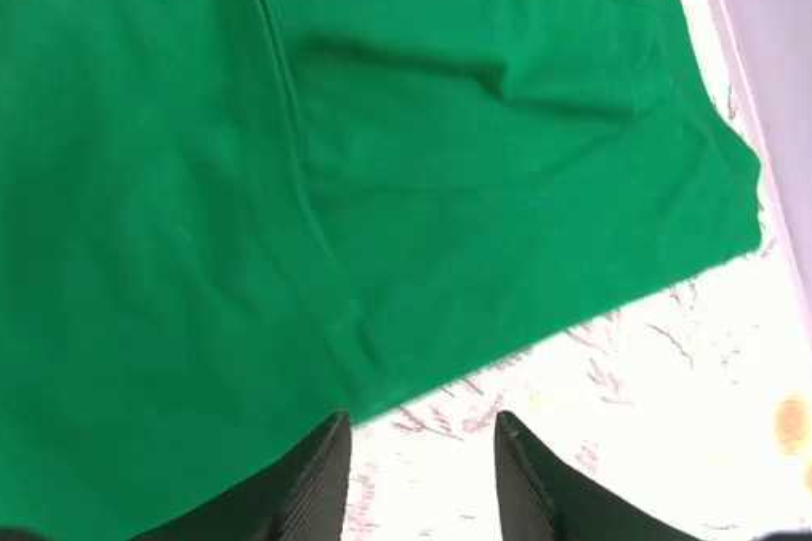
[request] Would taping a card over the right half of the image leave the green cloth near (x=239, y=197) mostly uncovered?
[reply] yes
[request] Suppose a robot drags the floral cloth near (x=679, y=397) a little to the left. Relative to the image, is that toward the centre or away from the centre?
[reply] toward the centre
